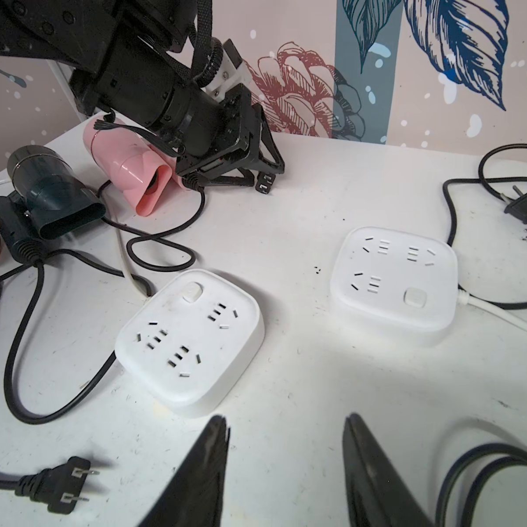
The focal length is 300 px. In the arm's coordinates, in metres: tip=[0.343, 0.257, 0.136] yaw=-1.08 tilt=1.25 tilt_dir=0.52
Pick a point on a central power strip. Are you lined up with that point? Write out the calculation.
Central power strip: pixel (189, 340)
Going straight down, the gripper lands at: (307, 499)
Gap right in the image ≈ -0.084 m
Gap up in the image ≈ 0.088 m
Image right, in the arm's axes = (cos(yaw), sin(yaw)) = (cos(-1.08), sin(-1.08)) = (0.471, -0.882)
Image up, in the arm's axes = (-sin(yaw), cos(yaw)) = (0.882, 0.471)
Move = gap right · image right + gap up · image up = -0.084 · (0.471, -0.882) + 0.088 · (0.882, 0.471) = (0.038, 0.116) m
New position = tip + move = (0.343, 0.257) + (0.038, 0.116) = (0.381, 0.373) m
Length of the move = √(0.038² + 0.116²) = 0.122 m
Lined up (within 0.02 m)? 0.122 ≥ 0.02, so no
